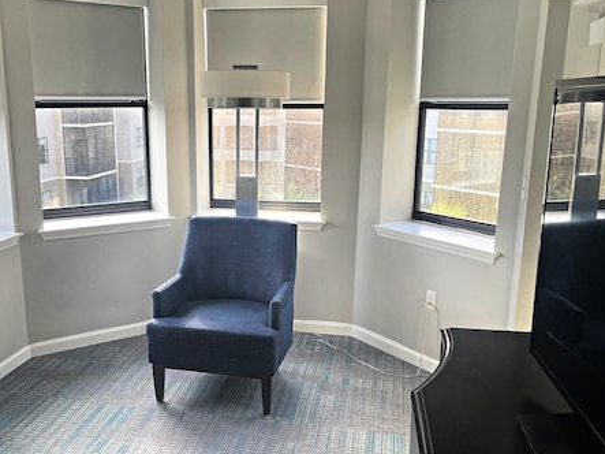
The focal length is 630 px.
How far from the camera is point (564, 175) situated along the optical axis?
1.42m

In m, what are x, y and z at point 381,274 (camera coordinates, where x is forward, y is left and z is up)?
(4.04, -0.50, -0.30)

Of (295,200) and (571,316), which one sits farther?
(295,200)

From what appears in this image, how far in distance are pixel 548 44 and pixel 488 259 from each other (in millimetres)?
1088

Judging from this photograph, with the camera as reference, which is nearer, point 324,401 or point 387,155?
point 324,401

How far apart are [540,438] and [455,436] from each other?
0.56 feet

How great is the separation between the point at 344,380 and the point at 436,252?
915 mm

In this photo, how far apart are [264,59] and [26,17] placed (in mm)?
1483

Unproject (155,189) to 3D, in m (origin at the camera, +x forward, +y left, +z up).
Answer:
(4.24, 1.01, 0.26)

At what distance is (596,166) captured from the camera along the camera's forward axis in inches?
51.3

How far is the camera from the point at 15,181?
3.55 meters

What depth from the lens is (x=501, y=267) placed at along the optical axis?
3378 millimetres

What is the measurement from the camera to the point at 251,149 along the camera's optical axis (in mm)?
4321

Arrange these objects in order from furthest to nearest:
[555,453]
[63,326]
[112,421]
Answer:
[63,326] → [112,421] → [555,453]

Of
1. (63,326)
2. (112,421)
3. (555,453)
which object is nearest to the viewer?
(555,453)

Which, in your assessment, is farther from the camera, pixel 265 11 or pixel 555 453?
pixel 265 11

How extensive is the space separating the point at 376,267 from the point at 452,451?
277 cm

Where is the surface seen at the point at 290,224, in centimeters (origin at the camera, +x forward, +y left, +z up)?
(363, 7, 1)

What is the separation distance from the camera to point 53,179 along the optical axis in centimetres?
386

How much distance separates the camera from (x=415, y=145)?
4.04 meters

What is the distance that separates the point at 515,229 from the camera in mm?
3317

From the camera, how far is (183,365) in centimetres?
319

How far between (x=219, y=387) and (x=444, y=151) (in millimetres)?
1949
